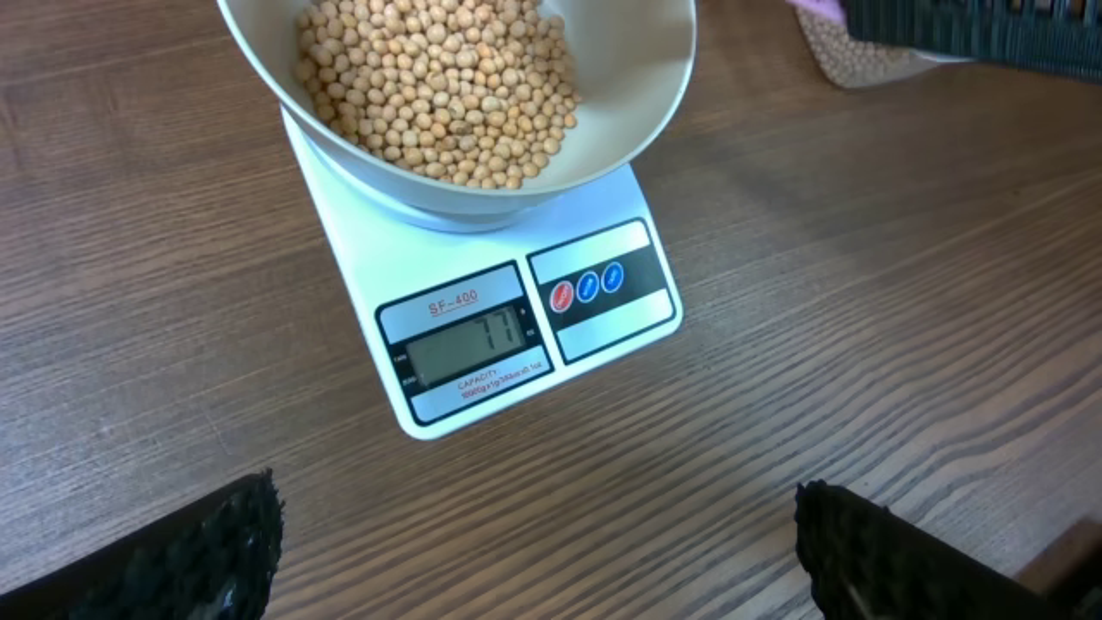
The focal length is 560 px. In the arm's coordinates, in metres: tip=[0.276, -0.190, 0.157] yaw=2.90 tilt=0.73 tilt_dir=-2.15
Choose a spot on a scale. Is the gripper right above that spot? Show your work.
Scale: pixel (503, 302)
Going straight down, the gripper lands at: (445, 463)
Error right in the picture: about 0.021 m
Error up in the picture: about 0.072 m
Picture right, in the arm's axes = (cos(yaw), sin(yaw)) = (cos(2.90), sin(2.90)) = (-0.971, 0.239)
Picture up, in the arm's axes = (-sin(yaw), cos(yaw)) = (-0.239, -0.971)
Move = error right * picture right + error up * picture up = 0.021 * (-0.971, 0.239) + 0.072 * (-0.239, -0.971) = (-0.038, -0.065) m
Goal = tip + move = (0.276, -0.190) + (-0.038, -0.065) = (0.238, -0.255) m
Length of the move = sqrt((-0.038)^2 + (-0.065)^2) = 0.075 m
Lined up (within 0.02 m)? 0.075 >= 0.02, so no
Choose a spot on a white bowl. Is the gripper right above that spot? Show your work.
White bowl: pixel (629, 35)
Going straight down, the gripper lands at: (445, 463)
Error right in the picture: about 0.063 m
Error up in the picture: about 0.183 m
Picture right, in the arm's axes = (cos(yaw), sin(yaw)) = (cos(2.90), sin(2.90)) = (-0.971, 0.239)
Picture up, in the arm's axes = (-sin(yaw), cos(yaw)) = (-0.239, -0.971)
Move = error right * picture right + error up * picture up = 0.063 * (-0.971, 0.239) + 0.183 * (-0.239, -0.971) = (-0.105, -0.163) m
Goal = tip + move = (0.276, -0.190) + (-0.105, -0.163) = (0.171, -0.353) m
Length of the move = sqrt((-0.105)^2 + (-0.163)^2) = 0.194 m
Lined up (within 0.02 m)? 0.194 >= 0.02, so no
